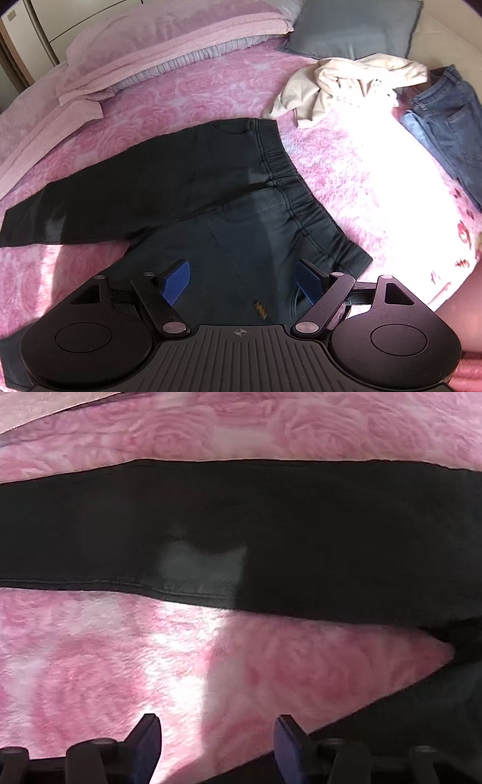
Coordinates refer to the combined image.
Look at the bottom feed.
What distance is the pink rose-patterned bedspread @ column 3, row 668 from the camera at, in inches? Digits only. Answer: 13
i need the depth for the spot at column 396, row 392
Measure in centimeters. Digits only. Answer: 58
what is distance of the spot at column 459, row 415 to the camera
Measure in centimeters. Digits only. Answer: 57
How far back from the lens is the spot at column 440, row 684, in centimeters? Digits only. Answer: 31
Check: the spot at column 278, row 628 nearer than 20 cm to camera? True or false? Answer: false
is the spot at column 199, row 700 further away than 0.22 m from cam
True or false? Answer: true
